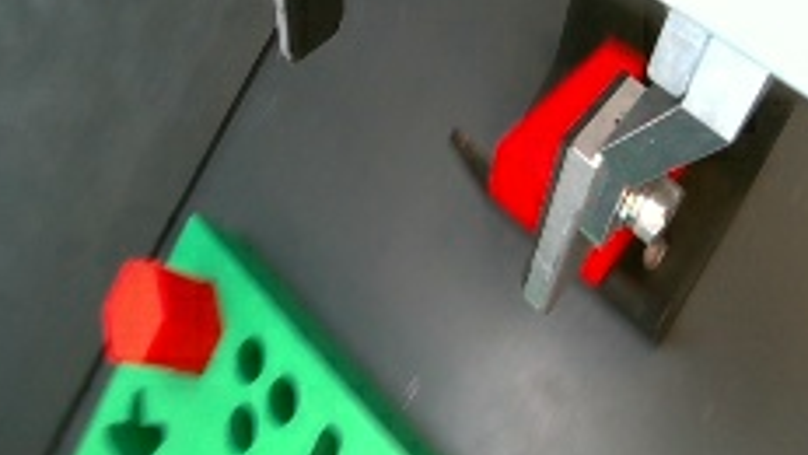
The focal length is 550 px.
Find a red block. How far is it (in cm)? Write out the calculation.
Position in the image: (155, 316)
Edges: (107, 307), (217, 323)
Apparent size = √((217 - 107)² + (323 - 307)²) = 111 px
True size ≈ 6.5 cm
Distance from the camera = focal length · true size / apparent size = 550 · 6.5 / 111 = 32.2 cm
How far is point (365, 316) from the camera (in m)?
0.370
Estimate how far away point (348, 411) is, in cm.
30.8
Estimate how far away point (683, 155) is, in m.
0.094
